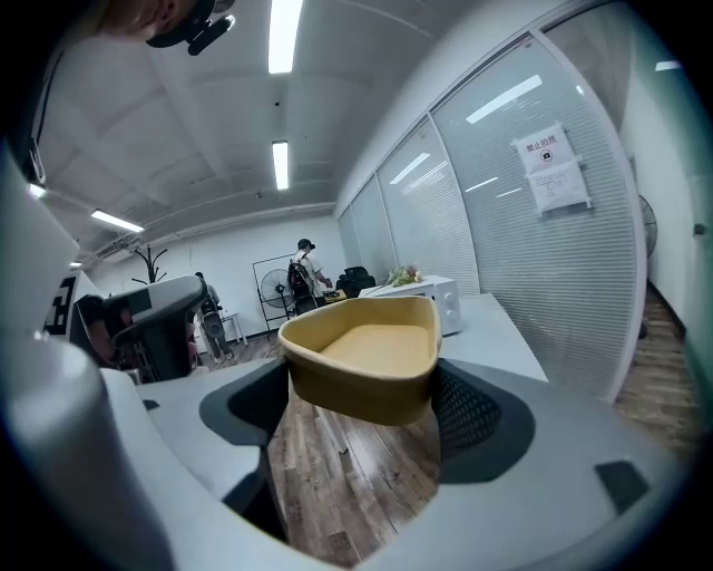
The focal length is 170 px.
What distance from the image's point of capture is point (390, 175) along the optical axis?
2.09 m

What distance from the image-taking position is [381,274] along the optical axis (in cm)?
317.6

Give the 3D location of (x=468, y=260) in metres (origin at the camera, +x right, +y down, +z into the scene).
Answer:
(1.054, -0.201, 1.418)

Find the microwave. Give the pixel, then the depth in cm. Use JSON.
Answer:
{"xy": [447, 305], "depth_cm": 76.3}

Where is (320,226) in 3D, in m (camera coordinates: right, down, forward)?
(-1.116, -1.665, 4.927)

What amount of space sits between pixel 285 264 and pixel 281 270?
1.243 ft

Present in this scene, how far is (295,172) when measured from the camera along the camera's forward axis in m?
3.94

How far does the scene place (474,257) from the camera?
1353 millimetres

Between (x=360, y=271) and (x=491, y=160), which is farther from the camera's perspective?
(x=360, y=271)

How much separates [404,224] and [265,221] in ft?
13.68

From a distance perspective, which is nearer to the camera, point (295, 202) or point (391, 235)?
point (391, 235)

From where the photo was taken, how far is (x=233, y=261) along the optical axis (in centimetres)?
418.2

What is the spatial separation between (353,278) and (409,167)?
1.66 metres

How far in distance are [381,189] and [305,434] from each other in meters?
3.15

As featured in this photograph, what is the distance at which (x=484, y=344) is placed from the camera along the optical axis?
61.2cm

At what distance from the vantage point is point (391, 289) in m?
0.90

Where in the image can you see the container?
(362, 355)

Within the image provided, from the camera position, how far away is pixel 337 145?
3.26 m

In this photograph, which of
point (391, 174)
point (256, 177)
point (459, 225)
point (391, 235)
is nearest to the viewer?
point (459, 225)
